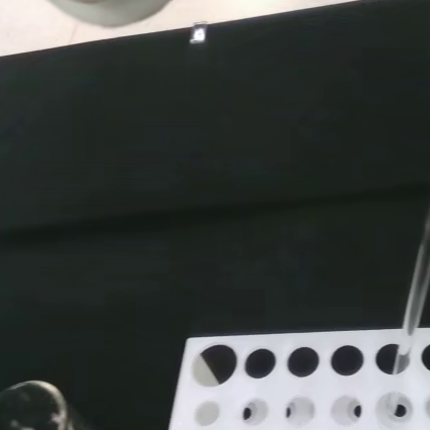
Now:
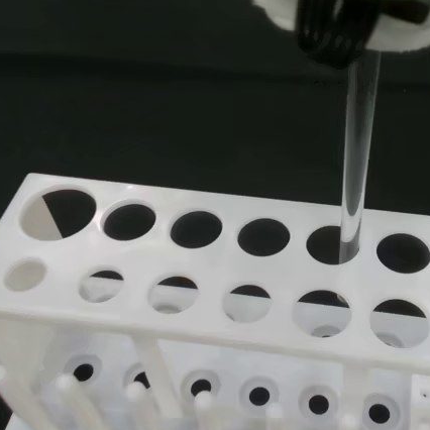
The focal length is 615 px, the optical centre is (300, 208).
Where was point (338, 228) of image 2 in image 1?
[395, 345]
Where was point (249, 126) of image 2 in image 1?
[311, 242]
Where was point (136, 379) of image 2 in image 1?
out of view
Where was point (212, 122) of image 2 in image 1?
[283, 244]
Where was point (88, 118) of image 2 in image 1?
[193, 258]
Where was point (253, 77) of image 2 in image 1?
[305, 198]
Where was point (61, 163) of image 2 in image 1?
[184, 299]
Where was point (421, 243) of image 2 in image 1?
out of view
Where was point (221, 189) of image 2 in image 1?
[301, 299]
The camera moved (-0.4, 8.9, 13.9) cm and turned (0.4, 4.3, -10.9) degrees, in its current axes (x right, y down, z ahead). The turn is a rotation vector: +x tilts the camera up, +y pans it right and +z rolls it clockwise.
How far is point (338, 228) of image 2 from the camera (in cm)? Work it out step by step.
In image 1: (395, 345)
Lens distortion: small
With the camera's turn undone = (395, 345) rotated by (-0.4, -4.3, 10.9) degrees = (321, 360)
Shift in y = 360 - 228 = 132 px
Pixels from centre = 360 - 208 = 152 px
Depth = (focal length × move down - pixels from centre × move ahead) / shift = (615 × 8.9 - 152 × 13.9) / 132 = (5473.5 - 2112.8) / 132 = 3360.7 / 132 = 25.5 cm
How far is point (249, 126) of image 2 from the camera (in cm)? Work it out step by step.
In image 1: (311, 242)
Lens distortion: small
With the camera's turn undone = (311, 242) rotated by (-0.4, -4.3, 10.9) degrees = (258, 243)
Shift in y = 243 - 126 = 117 px
Pixels from centre = 243 - 208 = 35 px
Depth = (focal length × move down - pixels from centre × move ahead) / shift = (615 × 8.9 - 35 × 13.9) / 117 = (5473.5 - 486.5) / 117 = 4987 / 117 = 42.6 cm
